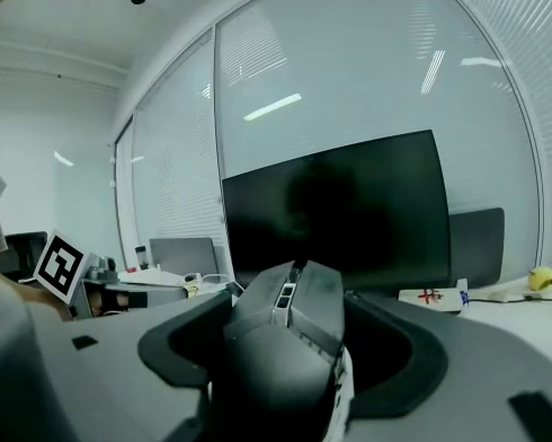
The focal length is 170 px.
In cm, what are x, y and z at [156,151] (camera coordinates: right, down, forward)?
(-93.0, -52.0, 110.9)

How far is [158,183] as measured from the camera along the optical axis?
3.623 feet

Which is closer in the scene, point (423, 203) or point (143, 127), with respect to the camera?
point (423, 203)

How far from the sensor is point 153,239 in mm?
1148

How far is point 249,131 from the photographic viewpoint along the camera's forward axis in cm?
68.1

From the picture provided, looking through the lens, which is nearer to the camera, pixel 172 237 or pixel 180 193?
pixel 180 193

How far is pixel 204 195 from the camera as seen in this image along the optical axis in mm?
841

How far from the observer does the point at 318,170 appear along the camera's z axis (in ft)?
1.335

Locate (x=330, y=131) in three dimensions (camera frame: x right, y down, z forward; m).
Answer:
(0.185, -0.305, 0.520)

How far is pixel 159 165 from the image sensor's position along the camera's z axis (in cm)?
108.6

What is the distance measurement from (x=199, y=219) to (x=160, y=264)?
0.620 m

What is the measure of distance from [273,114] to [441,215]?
0.657m

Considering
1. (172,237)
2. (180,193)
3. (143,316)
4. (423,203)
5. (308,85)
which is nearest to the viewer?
(143,316)

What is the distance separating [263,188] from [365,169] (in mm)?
278

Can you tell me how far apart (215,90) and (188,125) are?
26.6cm

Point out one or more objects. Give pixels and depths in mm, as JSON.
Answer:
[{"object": "mouse", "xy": [284, 370], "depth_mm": 66}]

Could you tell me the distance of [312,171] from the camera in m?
0.414

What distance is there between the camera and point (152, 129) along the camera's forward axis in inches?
44.86
